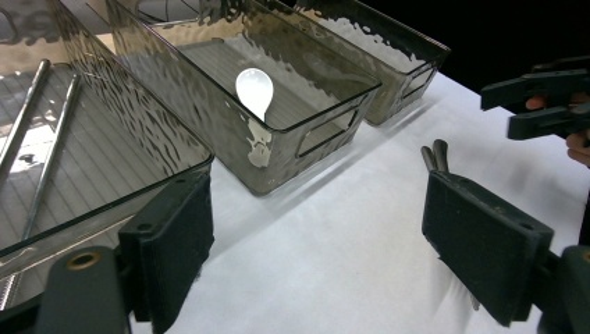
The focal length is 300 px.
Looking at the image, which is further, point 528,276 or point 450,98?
point 450,98

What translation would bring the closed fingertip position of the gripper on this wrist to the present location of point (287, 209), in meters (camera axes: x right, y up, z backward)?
(-0.016, -0.030, -0.146)

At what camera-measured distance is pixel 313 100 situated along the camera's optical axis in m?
0.369

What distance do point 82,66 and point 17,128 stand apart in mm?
83

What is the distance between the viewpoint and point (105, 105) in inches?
11.43

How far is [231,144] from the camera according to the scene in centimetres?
24.9

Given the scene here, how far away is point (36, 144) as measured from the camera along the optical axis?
0.791 ft

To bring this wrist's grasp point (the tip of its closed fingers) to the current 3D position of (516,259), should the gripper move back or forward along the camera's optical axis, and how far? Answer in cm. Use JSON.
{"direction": "back", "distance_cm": 4.6}

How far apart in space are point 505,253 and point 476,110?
0.493m

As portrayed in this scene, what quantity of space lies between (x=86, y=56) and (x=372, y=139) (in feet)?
0.991

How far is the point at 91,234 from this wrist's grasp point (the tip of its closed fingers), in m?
0.115

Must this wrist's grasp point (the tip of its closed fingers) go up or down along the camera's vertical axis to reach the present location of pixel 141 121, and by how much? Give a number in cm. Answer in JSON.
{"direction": "up", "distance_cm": 4.3}

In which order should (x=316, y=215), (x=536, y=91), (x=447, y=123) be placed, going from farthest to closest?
(x=447, y=123)
(x=536, y=91)
(x=316, y=215)

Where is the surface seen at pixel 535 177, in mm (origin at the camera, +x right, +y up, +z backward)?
(313, -14, -386)

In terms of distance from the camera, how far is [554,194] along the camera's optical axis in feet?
1.215

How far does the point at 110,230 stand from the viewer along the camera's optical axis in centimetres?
14.9

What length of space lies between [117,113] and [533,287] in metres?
0.307

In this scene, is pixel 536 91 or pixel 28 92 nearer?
pixel 28 92

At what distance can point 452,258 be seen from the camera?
0.087 m

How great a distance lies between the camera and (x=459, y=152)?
0.385m

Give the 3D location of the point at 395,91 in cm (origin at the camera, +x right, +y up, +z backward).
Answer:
(11.7, 8.6, -34.3)

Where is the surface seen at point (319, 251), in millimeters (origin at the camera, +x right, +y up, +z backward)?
(20, -67, -238)

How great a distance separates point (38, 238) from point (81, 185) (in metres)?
0.117

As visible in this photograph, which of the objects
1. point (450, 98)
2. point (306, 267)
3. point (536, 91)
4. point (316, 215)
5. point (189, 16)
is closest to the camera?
point (306, 267)

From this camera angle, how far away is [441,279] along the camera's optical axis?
0.246m

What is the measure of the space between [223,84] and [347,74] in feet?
0.481

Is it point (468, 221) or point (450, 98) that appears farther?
point (450, 98)
